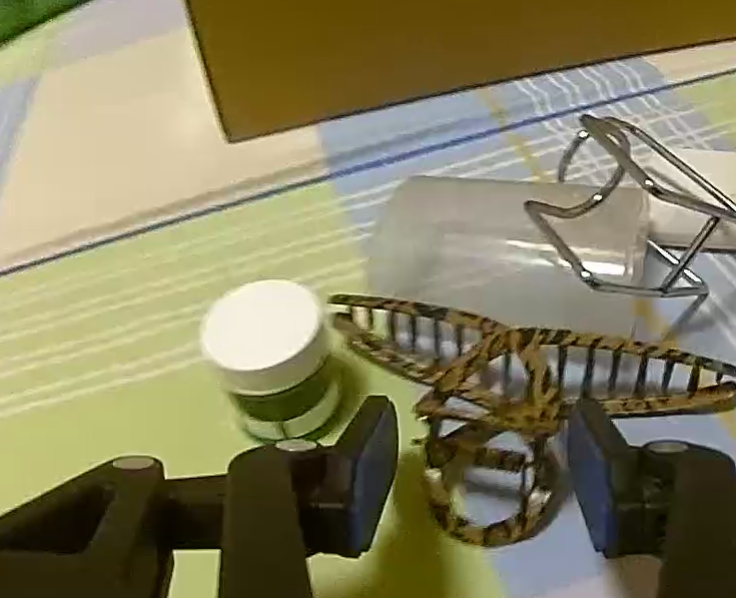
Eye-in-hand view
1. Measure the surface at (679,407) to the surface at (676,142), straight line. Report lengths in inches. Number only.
4.9
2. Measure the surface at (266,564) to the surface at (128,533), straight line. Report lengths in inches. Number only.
0.7
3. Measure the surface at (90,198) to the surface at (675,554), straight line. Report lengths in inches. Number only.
10.6
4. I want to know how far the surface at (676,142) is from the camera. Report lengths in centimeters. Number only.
25.5
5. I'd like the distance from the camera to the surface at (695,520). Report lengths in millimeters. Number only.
79
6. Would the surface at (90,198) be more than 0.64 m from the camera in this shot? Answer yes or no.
no
